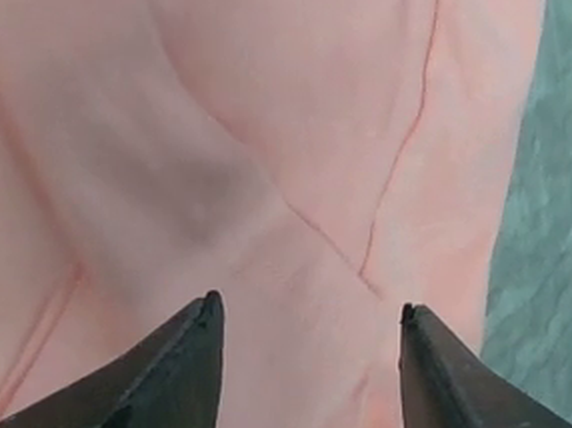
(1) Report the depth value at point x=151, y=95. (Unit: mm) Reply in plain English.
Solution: From where the picture was taken, point x=151, y=95 is about 222 mm away.
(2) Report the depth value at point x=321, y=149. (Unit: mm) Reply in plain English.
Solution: From where the picture was taken, point x=321, y=149 is about 247 mm away.
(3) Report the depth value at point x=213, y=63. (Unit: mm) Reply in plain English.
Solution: From where the picture was taken, point x=213, y=63 is about 230 mm away.
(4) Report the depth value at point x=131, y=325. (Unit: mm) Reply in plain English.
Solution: From where the picture was taken, point x=131, y=325 is about 218 mm away.
